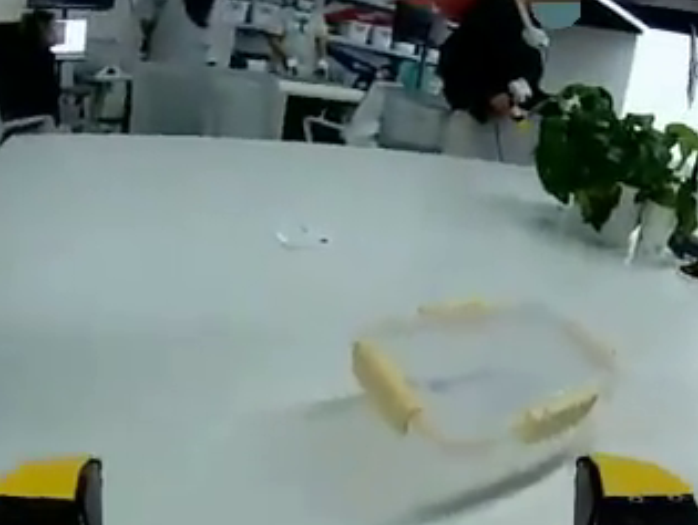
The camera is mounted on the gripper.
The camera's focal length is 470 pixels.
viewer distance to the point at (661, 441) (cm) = 31.0
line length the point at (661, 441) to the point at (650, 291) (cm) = 39.6
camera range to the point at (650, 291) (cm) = 62.8
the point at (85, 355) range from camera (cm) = 30.4
